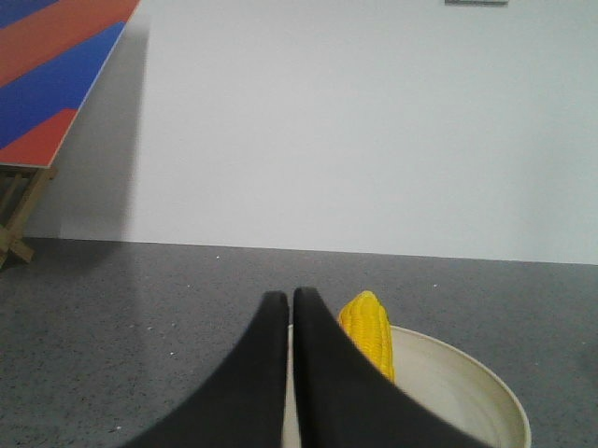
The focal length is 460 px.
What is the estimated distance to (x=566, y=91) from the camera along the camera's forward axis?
0.634 m

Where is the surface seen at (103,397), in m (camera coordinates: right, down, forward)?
(-0.132, 0.139, 0.335)

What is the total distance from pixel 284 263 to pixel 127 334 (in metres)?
0.248

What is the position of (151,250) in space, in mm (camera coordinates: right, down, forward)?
(-189, 66, 649)

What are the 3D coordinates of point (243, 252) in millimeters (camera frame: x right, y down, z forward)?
(-62, 69, 655)

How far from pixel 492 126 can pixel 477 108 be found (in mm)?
33

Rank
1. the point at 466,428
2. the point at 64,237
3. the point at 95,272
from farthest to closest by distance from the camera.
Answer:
the point at 64,237 → the point at 95,272 → the point at 466,428

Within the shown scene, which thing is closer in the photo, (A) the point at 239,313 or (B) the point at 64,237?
(A) the point at 239,313

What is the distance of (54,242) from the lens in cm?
66.9

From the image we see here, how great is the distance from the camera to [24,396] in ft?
1.084

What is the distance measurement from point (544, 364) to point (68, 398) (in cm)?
39.2

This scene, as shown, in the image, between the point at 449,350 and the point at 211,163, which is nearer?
the point at 449,350

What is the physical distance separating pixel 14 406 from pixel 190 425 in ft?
1.094

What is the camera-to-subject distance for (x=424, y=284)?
578 millimetres

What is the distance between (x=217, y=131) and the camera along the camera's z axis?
0.654 meters

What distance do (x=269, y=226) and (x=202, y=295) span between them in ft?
0.645

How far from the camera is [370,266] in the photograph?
0.633 meters

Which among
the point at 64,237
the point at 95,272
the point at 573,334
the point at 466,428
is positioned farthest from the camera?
the point at 64,237

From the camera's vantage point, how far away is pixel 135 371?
1.201ft

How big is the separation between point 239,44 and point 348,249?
0.328m

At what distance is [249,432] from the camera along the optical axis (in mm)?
58

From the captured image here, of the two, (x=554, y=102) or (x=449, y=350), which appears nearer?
(x=449, y=350)

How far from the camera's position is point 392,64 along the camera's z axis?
0.632 meters
